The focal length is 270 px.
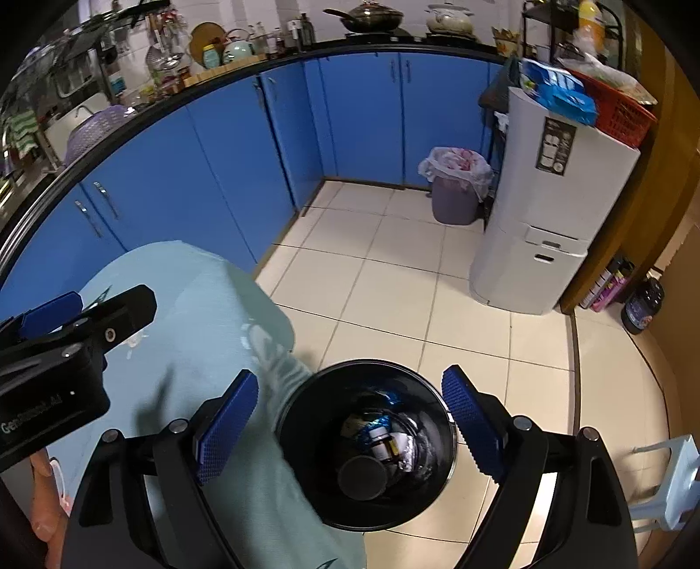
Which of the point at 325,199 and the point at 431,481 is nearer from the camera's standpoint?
the point at 431,481

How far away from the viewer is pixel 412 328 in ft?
2.880

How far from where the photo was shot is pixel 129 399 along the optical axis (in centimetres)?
18.5

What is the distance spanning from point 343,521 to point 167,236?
766 mm

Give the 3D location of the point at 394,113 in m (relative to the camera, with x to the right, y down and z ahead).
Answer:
(0.206, -0.842, 1.015)

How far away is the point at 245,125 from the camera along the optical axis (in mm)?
763

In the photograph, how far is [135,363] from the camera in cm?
21.0

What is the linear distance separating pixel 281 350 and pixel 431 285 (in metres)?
0.811

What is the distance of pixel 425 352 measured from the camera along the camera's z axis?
32.27 inches

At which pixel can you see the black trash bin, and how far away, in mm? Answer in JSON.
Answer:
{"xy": [306, 403], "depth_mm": 353}

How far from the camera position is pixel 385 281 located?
1005 mm

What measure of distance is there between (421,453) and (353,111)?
4.423ft

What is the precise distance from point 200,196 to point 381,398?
2.473 ft

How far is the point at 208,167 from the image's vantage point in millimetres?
683

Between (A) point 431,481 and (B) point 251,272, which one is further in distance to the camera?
(B) point 251,272

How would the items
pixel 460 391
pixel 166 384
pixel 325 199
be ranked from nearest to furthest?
1. pixel 460 391
2. pixel 166 384
3. pixel 325 199

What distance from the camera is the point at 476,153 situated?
1001 millimetres

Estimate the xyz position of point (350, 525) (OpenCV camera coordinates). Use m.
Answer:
(0.001, 0.255, 0.217)
